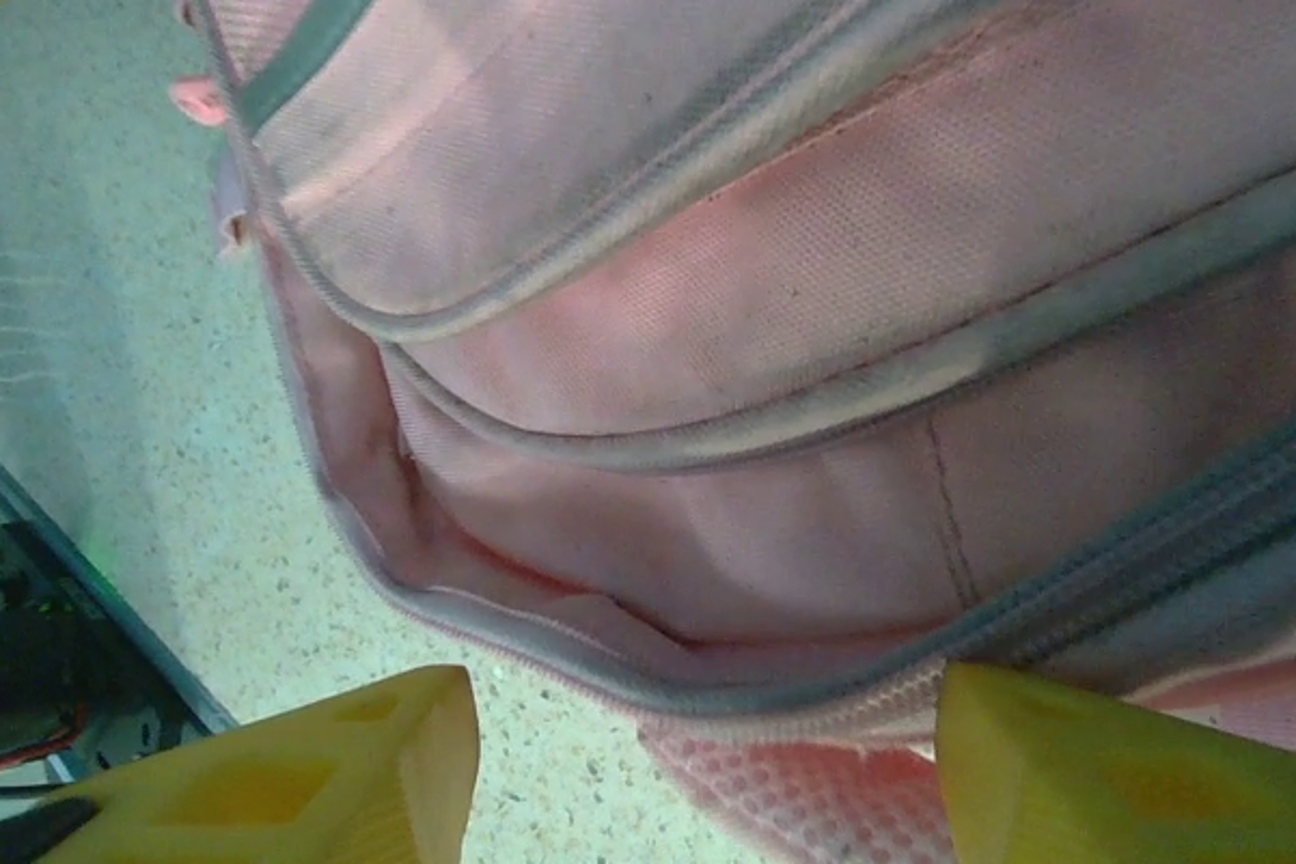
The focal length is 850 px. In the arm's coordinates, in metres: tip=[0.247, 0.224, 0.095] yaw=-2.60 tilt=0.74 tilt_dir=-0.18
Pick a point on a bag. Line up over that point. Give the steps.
Bag: at (822, 285)
Going straight down, the gripper lands at: (767, 676)
Gap right in the image ~ 0.008 m
Gap up in the image ~ 0.048 m
Image right, in the arm's axes = (cos(yaw), sin(yaw)) = (cos(-2.60), sin(-2.60)) = (-0.857, -0.516)
Image up, in the arm's axes = (-sin(yaw), cos(yaw)) = (0.516, -0.857)
Move = gap right * image right + gap up * image up = 0.008 * (-0.857, -0.516) + 0.048 * (0.516, -0.857) = (0.018, -0.045) m
New position = tip + move = (0.247, 0.224) + (0.018, -0.045) = (0.265, 0.179) m
Length of the move = sqrt(0.018**2 + (-0.045)**2) = 0.048 m
Lined up already (within 0.02 m)? 0.048 >= 0.02, so no
